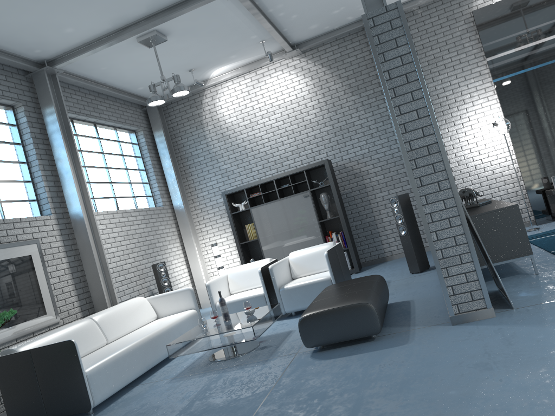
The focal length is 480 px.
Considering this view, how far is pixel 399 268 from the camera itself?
7047 mm

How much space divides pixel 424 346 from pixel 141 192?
20.9 feet

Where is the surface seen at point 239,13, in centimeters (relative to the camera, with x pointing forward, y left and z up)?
(650, 51, 264)

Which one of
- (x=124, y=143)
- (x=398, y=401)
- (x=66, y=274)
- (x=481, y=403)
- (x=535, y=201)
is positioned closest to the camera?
(x=481, y=403)

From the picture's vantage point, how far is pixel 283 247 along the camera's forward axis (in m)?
8.08

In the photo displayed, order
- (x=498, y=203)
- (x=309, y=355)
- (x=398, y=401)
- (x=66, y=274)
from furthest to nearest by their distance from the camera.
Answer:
(x=66, y=274), (x=498, y=203), (x=309, y=355), (x=398, y=401)

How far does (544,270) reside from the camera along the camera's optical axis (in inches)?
179

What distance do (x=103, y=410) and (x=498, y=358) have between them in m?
3.14

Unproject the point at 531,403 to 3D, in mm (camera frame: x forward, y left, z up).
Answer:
(2191, -1160, -893)

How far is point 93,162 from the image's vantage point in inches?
295

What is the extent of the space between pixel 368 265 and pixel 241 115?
3.52 meters

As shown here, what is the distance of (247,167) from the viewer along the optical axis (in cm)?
881

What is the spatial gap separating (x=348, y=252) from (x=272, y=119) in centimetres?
272

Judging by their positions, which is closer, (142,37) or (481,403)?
(481,403)

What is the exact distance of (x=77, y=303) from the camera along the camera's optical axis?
6.06 metres

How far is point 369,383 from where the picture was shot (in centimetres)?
298

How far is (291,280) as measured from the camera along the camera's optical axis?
6227 mm

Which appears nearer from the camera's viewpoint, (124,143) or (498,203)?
(498,203)

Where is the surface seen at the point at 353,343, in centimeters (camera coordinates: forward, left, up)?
(393, -62, -111)

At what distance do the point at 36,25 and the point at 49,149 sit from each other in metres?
1.62

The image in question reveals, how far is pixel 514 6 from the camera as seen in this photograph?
737 cm

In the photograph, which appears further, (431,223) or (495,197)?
(495,197)

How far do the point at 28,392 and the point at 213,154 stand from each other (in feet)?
18.4
